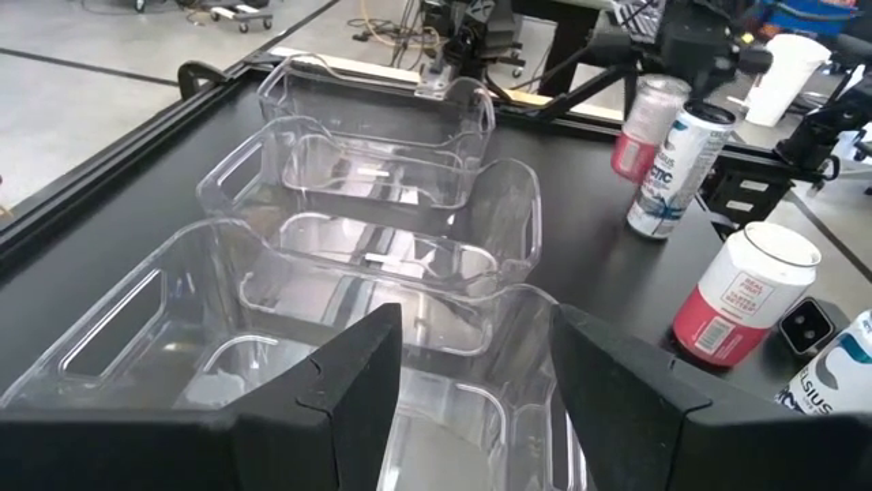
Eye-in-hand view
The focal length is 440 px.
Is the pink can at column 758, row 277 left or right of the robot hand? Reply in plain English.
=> From the hand's current position, the pink can at column 758, row 277 is to the right.
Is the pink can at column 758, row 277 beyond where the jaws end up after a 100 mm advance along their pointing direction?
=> Yes
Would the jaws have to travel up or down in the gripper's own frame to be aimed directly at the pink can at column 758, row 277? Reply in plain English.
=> In the gripper's frame, pointing straight at the pink can at column 758, row 277 requires the gripper to move down.
